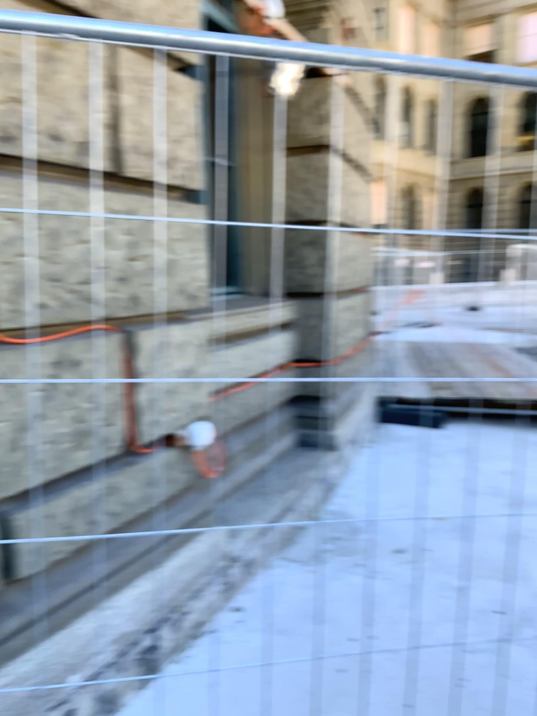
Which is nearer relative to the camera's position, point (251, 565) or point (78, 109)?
point (78, 109)

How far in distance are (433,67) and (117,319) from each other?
141cm

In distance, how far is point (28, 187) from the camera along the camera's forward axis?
6.07 feet

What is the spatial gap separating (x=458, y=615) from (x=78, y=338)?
7.10 ft

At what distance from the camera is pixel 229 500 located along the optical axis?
3.31 m

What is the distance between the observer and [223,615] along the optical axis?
273cm

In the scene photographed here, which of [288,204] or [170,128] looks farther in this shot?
[288,204]

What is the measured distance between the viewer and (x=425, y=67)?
1.21 meters

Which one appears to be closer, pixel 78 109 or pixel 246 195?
pixel 78 109

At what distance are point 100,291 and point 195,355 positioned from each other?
87cm

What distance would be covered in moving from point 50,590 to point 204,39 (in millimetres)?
1763

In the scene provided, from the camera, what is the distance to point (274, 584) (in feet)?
9.90

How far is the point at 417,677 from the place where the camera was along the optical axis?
2.44m

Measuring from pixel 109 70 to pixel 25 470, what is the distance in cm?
141

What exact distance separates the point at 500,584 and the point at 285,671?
52.8 inches

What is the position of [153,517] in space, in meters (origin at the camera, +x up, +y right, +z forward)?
(-0.67, -0.48, 2.50)

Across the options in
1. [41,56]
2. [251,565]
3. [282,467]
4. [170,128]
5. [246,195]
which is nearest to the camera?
[41,56]

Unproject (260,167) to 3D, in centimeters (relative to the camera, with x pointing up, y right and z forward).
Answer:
(132, -7, 425)

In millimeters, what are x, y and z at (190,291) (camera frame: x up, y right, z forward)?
(283, -346, 2627)

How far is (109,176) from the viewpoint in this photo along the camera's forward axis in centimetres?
229

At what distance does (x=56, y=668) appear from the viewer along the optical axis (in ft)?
6.48

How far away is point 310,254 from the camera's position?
4555 millimetres

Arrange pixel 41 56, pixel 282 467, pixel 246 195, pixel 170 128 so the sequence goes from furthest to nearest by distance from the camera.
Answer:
pixel 246 195, pixel 282 467, pixel 170 128, pixel 41 56
